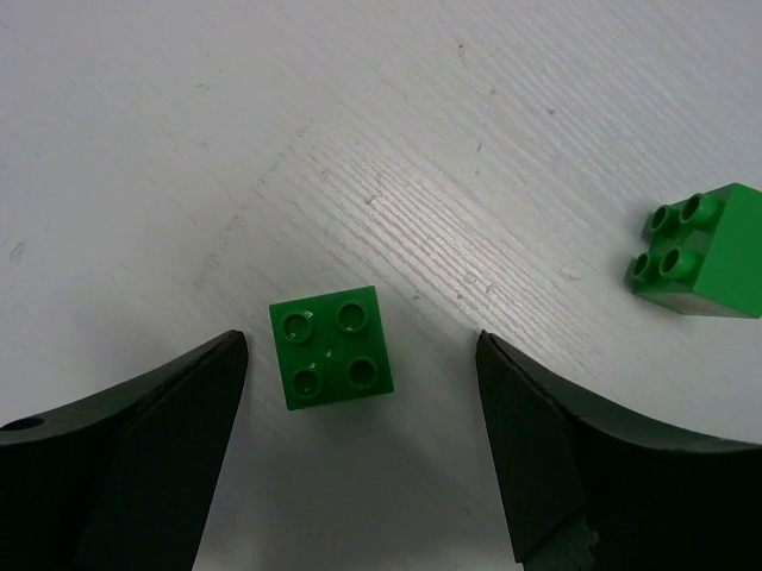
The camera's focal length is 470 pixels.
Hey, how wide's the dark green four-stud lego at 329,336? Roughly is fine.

It's about 3 centimeters across.

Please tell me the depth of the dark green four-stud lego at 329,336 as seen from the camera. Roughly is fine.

Approximately 13 centimeters.

